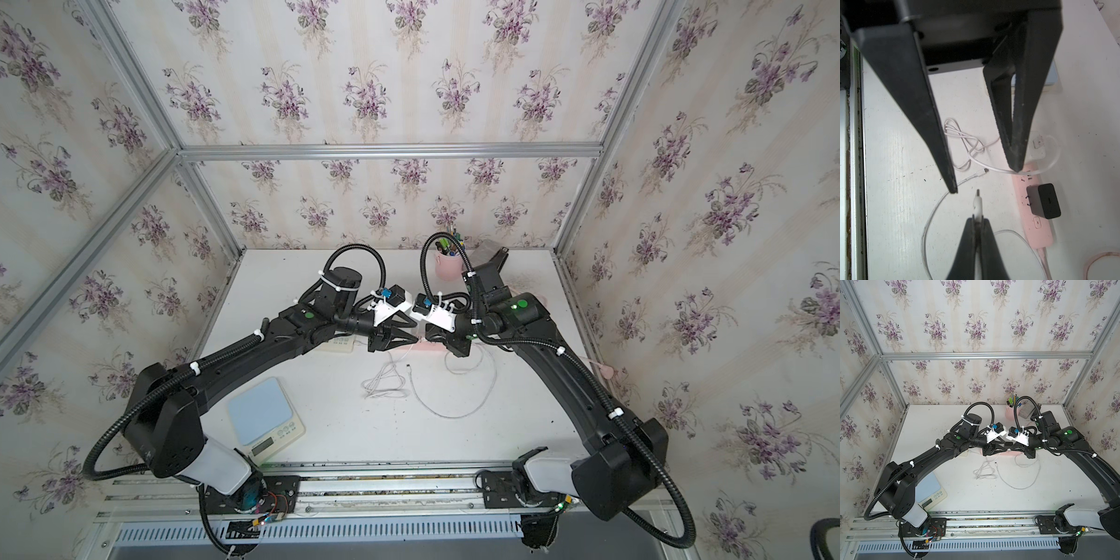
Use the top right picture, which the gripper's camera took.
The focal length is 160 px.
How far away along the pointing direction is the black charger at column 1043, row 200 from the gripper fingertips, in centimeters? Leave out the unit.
11.8
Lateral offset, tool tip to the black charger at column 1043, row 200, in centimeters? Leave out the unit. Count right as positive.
10.4
